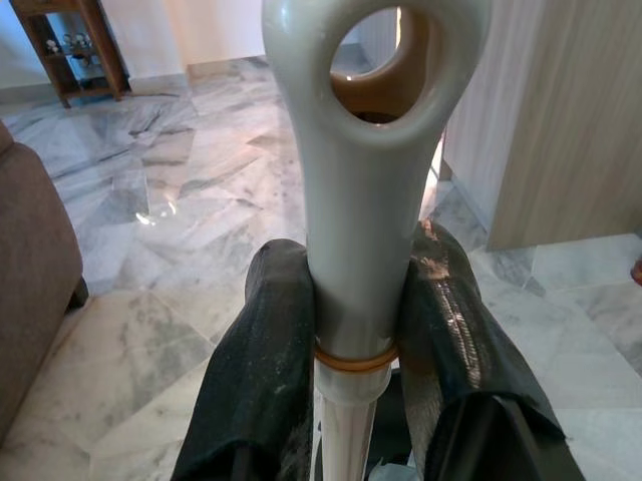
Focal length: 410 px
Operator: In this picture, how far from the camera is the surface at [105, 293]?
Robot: approx. 1155 mm
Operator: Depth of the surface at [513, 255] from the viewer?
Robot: approx. 1132 mm
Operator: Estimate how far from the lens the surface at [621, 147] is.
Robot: approx. 969 mm
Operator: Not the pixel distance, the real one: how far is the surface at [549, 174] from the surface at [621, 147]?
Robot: approx. 168 mm
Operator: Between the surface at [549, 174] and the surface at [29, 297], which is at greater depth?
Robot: the surface at [549, 174]
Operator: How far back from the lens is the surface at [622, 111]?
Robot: approx. 907 mm
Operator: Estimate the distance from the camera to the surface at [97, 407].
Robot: approx. 889 mm
